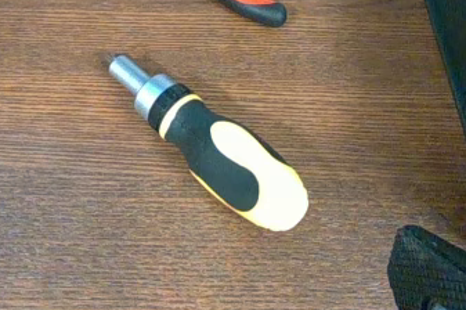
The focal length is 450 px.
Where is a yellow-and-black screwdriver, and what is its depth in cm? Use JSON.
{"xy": [244, 173], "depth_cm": 17.2}
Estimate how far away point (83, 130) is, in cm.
21.7
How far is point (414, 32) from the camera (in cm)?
24.0
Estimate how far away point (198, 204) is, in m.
0.197
